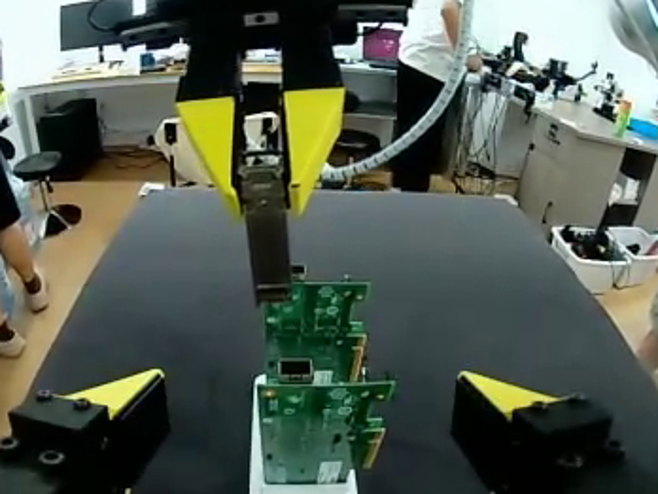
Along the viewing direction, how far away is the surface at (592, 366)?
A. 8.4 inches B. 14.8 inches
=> B. 14.8 inches
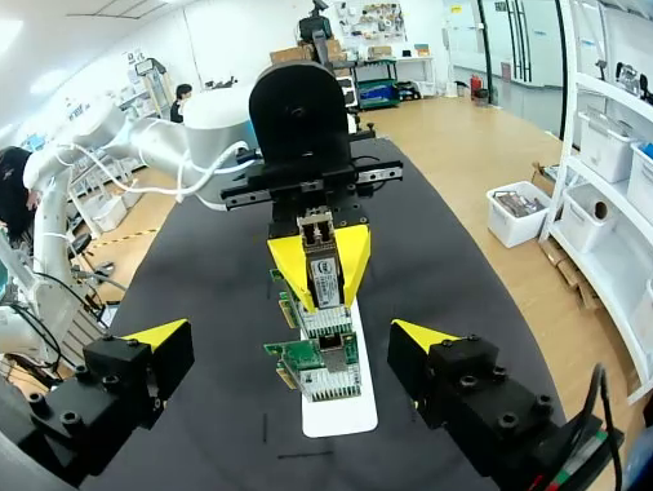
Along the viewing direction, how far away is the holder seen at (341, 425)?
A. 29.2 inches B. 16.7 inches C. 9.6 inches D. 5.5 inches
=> C. 9.6 inches
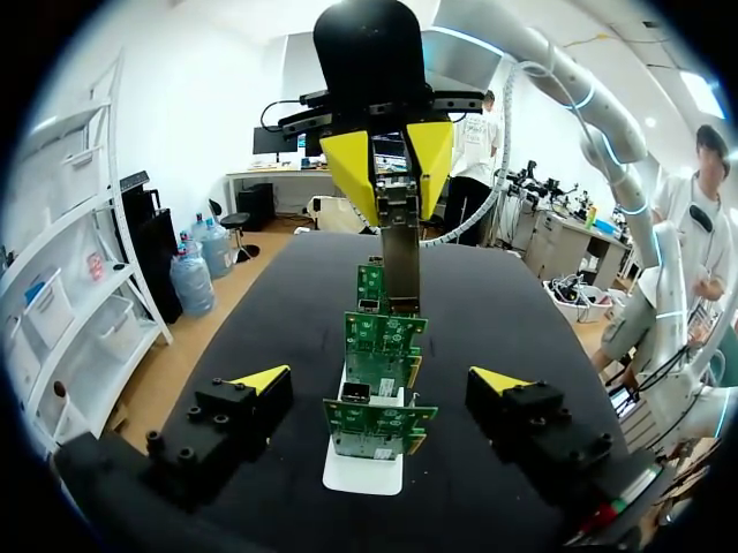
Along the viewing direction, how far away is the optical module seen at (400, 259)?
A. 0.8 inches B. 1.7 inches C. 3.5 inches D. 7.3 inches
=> C. 3.5 inches
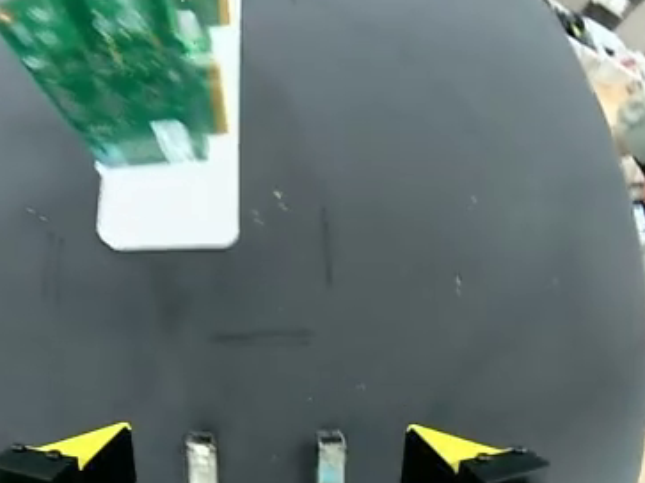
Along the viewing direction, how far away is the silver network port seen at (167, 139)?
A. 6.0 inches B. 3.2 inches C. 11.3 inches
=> A. 6.0 inches
